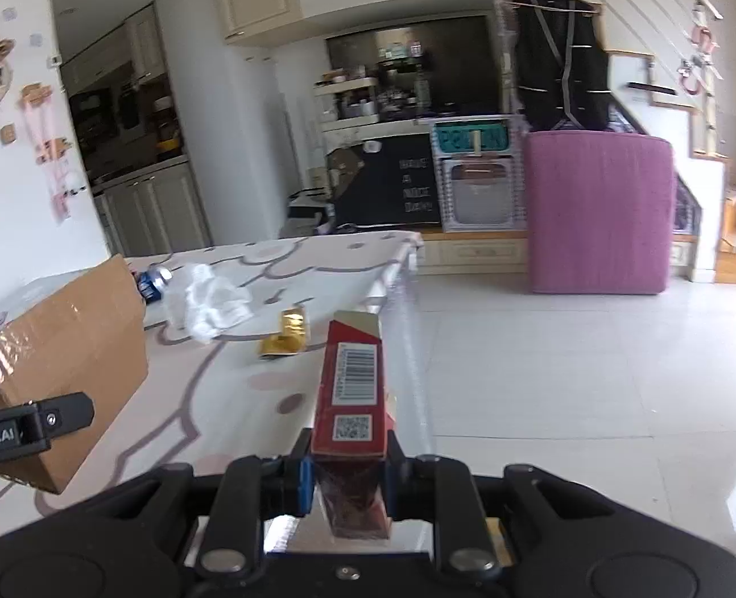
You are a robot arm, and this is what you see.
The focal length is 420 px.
### Note to self: check how much farther the spot at column 125, row 40 is from the camera than the red carton at column 351, row 395. Give it in meters.
1.98 meters

### Distance from the spot at column 283, row 209 to the spot at column 339, row 189? Give it in meters.
0.46 meters

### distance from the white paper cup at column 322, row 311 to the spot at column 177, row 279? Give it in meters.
I can't find the white paper cup in this picture.

### Is it the spot at column 637, row 106 or the gold wrapper that's closer to the camera?
the gold wrapper

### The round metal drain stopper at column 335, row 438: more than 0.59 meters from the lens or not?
There isn't a round metal drain stopper in this view.

### Do you have the shiny tiled floor in sight?
yes

